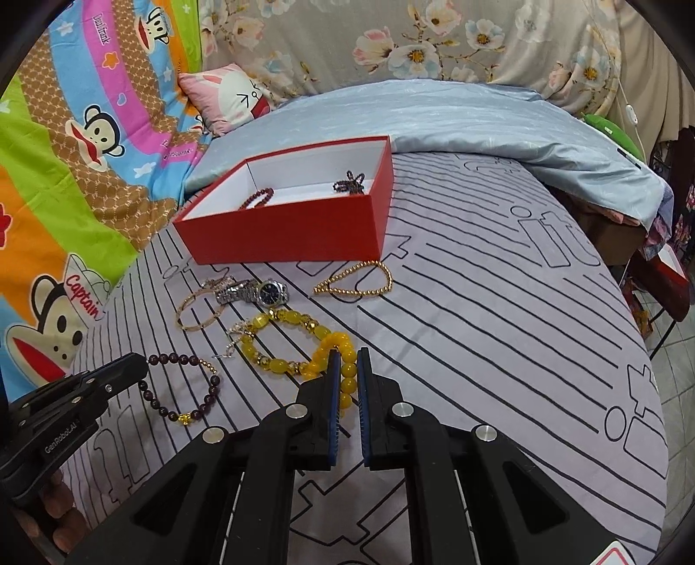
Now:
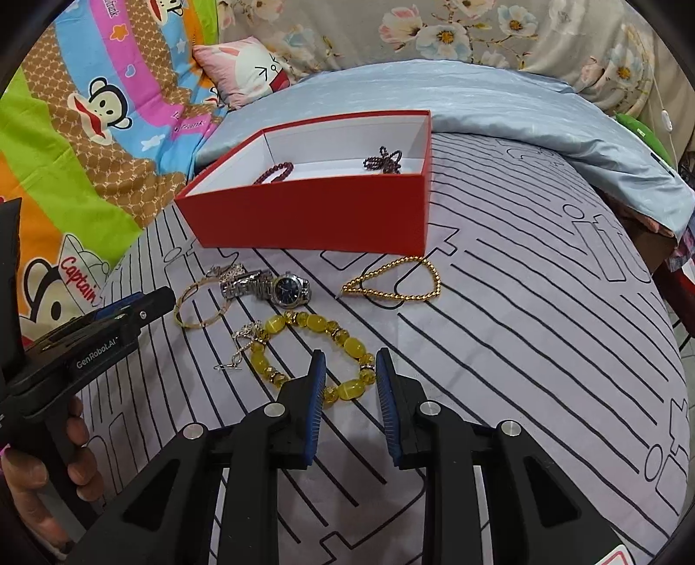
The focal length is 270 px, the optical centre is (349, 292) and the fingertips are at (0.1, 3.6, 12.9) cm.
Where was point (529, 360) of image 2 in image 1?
[470, 336]
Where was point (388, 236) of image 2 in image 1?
[350, 246]
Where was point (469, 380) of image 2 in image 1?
[417, 353]
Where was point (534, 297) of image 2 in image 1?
[475, 286]
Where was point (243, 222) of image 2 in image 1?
[232, 241]
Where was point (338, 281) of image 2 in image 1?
[310, 285]
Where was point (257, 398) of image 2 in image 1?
[247, 379]
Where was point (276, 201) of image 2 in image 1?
[259, 223]
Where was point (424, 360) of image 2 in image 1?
[378, 340]
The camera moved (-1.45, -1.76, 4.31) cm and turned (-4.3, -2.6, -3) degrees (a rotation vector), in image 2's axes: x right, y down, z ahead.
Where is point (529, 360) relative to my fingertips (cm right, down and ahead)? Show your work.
In image 1: (470, 336)
Lens distortion: too large to triangulate
Estimated depth ≈ 12.8 cm
Right of the camera ≈ 10.5 cm
Down from the camera ≈ 4.0 cm
From the fingertips = (right, down, depth) − fingertips = (10.5, 4.0, 12.8) − (0.1, 3.6, 12.9) = (10.4, 0.4, -0.1) cm
Would the fingertips close on that exact spot? no
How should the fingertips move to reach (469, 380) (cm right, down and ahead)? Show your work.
In image 1: (417, 353)
Lens distortion: too large to triangulate
Estimated depth ≈ 13.1 cm
Right of the camera ≈ 6.6 cm
Down from the camera ≈ 4.8 cm
From the fingertips = (right, down, depth) − fingertips = (6.6, 4.8, 13.1) − (0.1, 3.6, 12.9) = (6.5, 1.2, 0.2) cm
Would the fingertips close on that exact spot? no
